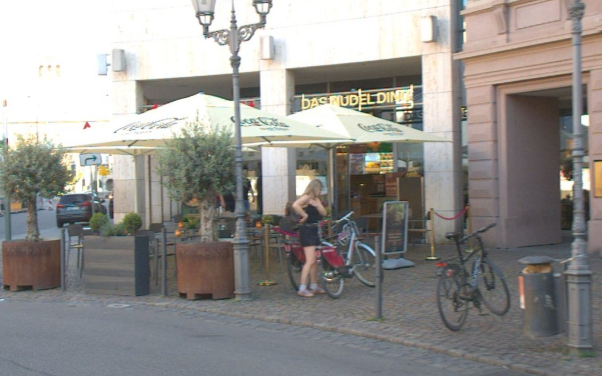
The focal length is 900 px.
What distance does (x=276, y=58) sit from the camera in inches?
898

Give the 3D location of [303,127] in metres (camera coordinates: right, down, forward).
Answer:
(0.05, -1.00, 15.58)

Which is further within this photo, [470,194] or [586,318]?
[470,194]

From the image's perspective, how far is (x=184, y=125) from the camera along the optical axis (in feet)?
45.4

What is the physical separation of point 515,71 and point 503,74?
337mm

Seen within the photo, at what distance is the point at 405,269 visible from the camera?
49.7 feet

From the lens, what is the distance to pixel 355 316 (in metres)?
10.7

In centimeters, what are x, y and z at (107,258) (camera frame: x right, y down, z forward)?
(-292, 102, 1348)

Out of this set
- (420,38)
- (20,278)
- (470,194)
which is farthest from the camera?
(420,38)

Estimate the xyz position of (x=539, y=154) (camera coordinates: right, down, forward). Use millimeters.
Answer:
(5129, -694, 19548)

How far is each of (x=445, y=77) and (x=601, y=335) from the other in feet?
39.2

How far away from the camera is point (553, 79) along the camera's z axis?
17930 mm

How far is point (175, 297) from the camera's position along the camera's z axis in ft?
41.4

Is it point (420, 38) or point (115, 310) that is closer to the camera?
point (115, 310)

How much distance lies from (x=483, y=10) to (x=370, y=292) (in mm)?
8884

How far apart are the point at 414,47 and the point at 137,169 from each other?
27.1ft

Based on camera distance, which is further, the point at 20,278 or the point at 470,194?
the point at 470,194

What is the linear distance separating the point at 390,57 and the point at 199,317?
12024mm

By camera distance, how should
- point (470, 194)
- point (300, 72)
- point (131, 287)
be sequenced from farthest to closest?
1. point (300, 72)
2. point (470, 194)
3. point (131, 287)

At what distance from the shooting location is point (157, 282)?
14.6m

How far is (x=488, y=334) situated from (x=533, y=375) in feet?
5.30

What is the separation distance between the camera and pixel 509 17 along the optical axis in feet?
61.1

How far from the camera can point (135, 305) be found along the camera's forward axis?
12.0 metres
